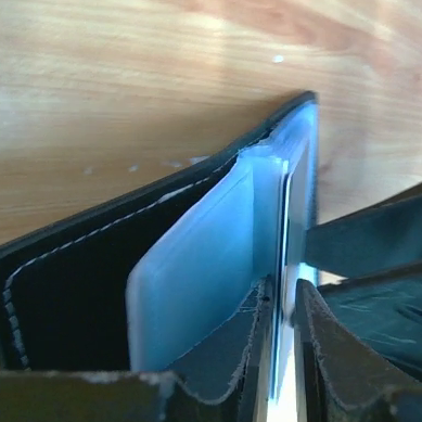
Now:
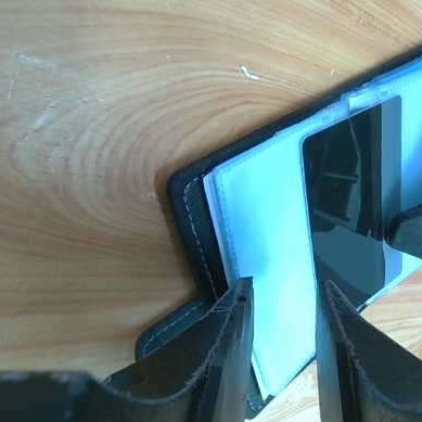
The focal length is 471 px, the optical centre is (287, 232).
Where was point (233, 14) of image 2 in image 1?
out of view
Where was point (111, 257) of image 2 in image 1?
out of view
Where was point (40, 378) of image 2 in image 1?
on the gripper
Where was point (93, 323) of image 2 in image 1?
out of view
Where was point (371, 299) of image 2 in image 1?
hidden
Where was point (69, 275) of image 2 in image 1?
out of view
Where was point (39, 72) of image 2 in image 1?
out of view
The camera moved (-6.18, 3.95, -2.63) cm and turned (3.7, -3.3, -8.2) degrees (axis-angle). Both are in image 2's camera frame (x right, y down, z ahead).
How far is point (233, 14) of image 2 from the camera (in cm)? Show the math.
In image 1: out of view, so can't triangulate
Depth ≈ 12.9 cm
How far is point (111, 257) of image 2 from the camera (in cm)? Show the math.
In image 1: out of view, so can't triangulate
Depth ≈ 12.2 cm
